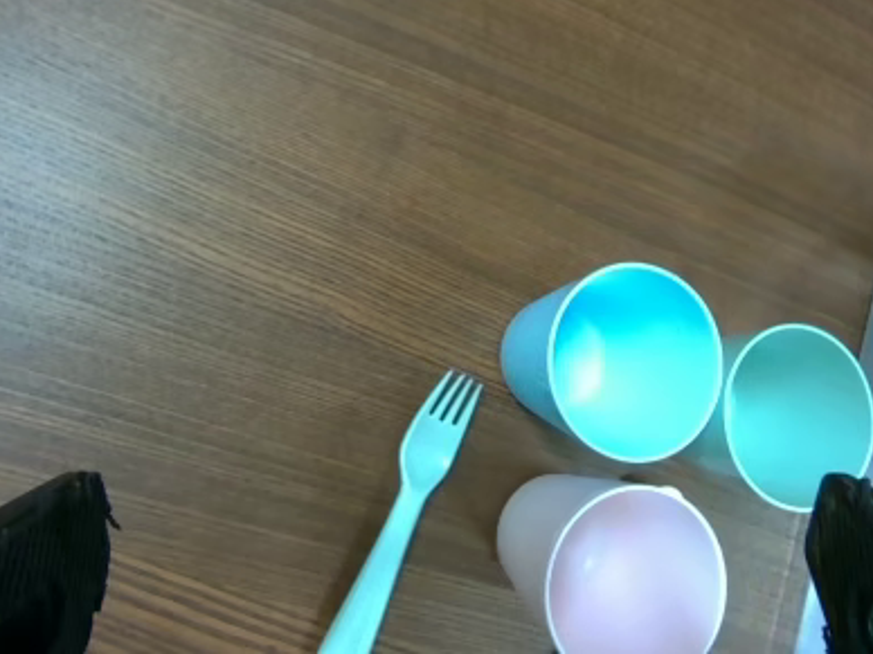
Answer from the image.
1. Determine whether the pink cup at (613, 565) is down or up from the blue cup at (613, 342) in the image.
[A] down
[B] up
A
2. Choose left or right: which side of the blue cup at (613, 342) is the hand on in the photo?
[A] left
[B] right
A
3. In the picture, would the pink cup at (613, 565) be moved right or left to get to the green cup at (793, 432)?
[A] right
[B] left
A
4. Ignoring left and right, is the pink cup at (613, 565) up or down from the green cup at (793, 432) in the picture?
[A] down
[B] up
A
